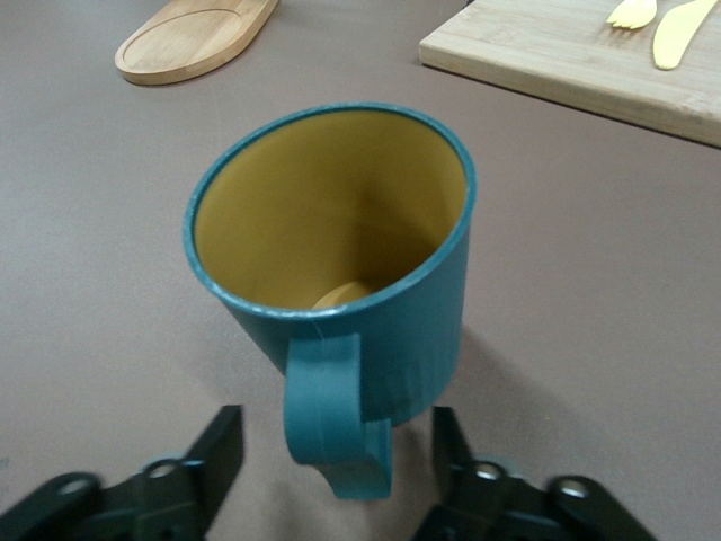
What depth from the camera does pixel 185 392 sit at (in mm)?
200

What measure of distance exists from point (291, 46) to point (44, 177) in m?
0.231

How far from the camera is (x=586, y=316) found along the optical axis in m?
0.191

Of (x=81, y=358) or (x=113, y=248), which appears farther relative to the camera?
(x=113, y=248)

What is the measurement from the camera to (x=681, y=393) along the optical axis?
0.166 meters

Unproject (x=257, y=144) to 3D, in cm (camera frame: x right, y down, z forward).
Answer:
(-3.5, -4.2, 14.1)

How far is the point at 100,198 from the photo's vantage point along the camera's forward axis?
30.0 cm

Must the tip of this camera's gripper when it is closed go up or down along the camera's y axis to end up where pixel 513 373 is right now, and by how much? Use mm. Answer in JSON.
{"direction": "up", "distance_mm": 21}

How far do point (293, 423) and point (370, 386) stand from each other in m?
0.034

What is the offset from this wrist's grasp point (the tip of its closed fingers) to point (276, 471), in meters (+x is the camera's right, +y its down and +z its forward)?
(-0.024, 0.016, 0.008)

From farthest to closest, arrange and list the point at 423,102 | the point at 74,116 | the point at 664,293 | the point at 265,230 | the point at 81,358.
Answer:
1. the point at 74,116
2. the point at 423,102
3. the point at 81,358
4. the point at 664,293
5. the point at 265,230

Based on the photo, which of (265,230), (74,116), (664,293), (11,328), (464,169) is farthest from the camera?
(74,116)

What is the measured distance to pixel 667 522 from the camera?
143mm

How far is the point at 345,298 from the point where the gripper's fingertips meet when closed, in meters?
0.070

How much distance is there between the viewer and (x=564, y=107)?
0.280m

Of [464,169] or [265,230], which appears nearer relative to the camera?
[464,169]

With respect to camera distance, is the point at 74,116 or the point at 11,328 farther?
the point at 74,116

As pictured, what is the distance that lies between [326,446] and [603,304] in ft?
0.501

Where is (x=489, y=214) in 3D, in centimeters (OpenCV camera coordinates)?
(6.8, -3.3, 23.6)

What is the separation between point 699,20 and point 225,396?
36.0cm

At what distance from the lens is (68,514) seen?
0.311 feet

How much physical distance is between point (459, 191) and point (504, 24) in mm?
266

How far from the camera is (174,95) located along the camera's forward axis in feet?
1.227

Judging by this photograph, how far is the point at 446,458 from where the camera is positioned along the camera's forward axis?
12.6 cm

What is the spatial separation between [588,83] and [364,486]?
26.3 centimetres

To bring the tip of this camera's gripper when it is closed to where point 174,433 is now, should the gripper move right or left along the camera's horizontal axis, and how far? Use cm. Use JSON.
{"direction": "left", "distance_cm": 7.2}

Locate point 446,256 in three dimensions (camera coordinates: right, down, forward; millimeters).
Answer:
(19, -4, 101)
